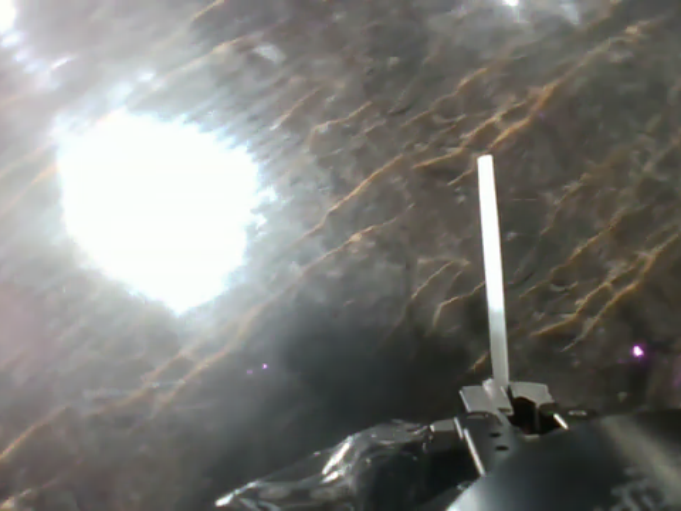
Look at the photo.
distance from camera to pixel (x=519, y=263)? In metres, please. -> 0.449 meters
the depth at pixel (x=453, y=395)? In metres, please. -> 0.441 meters
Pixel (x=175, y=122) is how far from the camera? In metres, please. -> 0.412 meters
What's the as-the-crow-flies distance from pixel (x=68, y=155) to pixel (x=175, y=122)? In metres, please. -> 0.065 meters
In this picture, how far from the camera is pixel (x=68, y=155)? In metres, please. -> 0.402 meters
